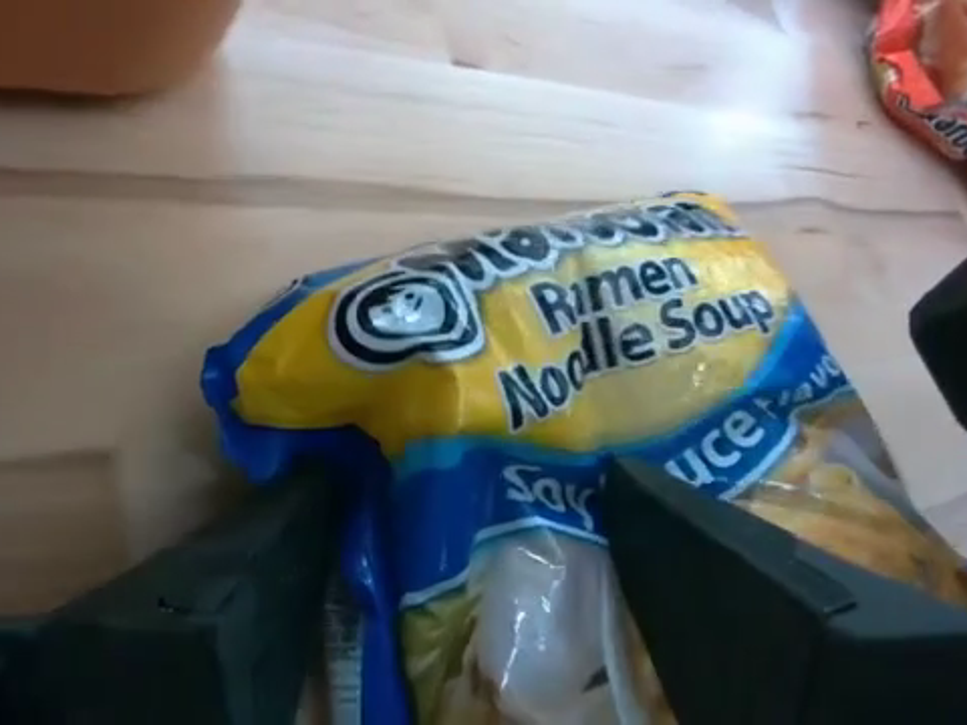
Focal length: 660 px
Should the orange Maruchan packet @ 957,49 be moved right or left so that it lands in the horizontal middle of the photo? Left.
What horizontal direction, left or right, takes the blue-and-yellow noodle packet @ 500,355 to the orange Maruchan packet @ 957,49 in this picture? Right.
Down or up in the image: which way moves the gripper toward the orange Maruchan packet @ 957,49? Up.
